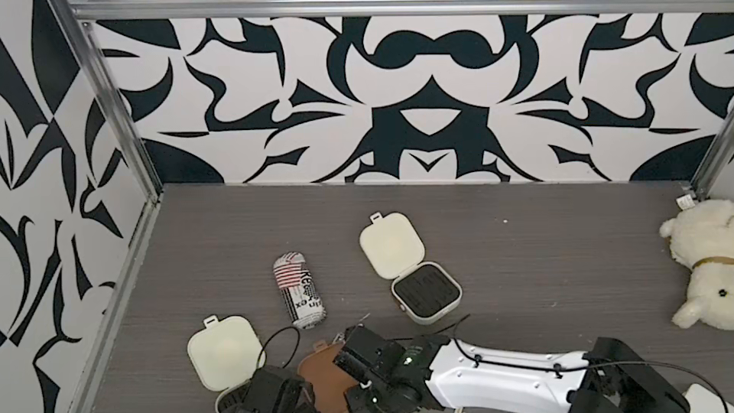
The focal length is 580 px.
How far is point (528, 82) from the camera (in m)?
1.094
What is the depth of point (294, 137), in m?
1.177
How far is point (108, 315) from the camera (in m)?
1.093
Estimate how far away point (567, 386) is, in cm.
53.2
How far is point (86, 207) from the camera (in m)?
1.036
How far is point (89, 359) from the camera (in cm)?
103.5
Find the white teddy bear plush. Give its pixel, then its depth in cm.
(718, 240), 103.0 cm
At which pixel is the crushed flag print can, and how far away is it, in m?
(306, 305), 1.000 m
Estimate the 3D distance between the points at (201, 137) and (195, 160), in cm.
5.9
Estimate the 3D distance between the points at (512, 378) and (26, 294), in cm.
74.3
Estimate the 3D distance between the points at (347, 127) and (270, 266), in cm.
31.6
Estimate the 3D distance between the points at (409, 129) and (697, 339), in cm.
65.4
